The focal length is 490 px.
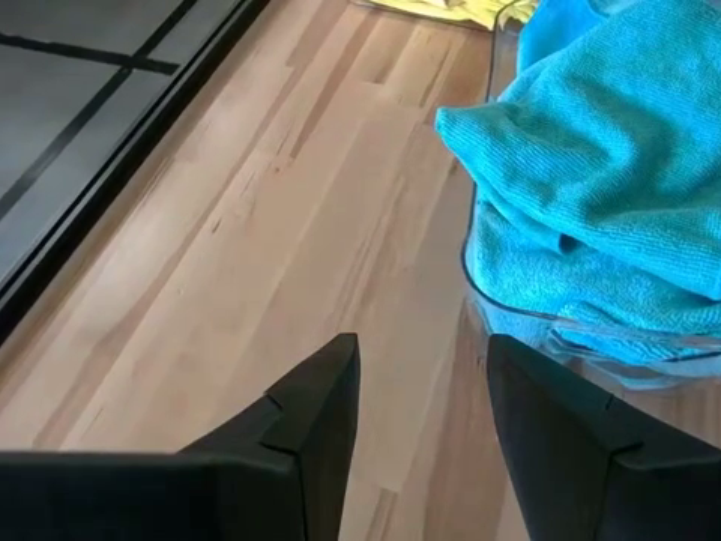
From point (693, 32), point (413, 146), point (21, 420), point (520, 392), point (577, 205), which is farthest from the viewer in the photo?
point (413, 146)

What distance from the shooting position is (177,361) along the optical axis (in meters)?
0.350

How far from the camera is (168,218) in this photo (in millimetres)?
422

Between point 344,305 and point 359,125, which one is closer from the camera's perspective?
point 344,305

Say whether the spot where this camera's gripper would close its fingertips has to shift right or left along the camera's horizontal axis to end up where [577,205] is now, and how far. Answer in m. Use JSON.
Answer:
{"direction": "right", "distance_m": 0.092}

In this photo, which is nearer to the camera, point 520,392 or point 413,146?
point 520,392

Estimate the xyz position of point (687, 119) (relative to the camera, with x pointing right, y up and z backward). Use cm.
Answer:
(17.4, 8.0, -24.9)

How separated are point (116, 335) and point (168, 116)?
23.0cm

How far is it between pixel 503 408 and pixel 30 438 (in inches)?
14.17

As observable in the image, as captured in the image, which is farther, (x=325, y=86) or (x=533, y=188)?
(x=325, y=86)

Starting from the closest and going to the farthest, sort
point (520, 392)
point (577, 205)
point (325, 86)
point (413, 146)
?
point (520, 392) → point (577, 205) → point (413, 146) → point (325, 86)

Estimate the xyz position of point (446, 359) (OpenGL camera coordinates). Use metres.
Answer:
(0.058, -0.059, -0.321)

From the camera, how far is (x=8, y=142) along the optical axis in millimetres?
1893

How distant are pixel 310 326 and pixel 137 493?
31.5 centimetres

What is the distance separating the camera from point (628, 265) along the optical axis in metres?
0.229

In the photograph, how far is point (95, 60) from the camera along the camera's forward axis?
2.105m

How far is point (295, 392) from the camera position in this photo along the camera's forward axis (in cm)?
7.5

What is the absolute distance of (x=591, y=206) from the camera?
23.5 centimetres

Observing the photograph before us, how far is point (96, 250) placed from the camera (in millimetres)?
415

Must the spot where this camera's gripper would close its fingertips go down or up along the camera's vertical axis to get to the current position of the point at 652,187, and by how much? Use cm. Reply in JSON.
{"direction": "up", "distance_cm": 6.3}

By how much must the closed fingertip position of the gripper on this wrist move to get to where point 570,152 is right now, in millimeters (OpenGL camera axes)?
(95, 82, -143)

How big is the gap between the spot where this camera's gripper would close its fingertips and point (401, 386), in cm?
21.5

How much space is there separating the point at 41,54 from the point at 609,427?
8.931ft

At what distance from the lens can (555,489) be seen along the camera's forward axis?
7.2 cm

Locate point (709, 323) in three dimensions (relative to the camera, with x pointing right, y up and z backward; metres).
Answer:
(0.157, -0.024, -0.209)

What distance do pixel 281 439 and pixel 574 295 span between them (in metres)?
0.204

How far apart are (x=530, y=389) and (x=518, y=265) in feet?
0.579
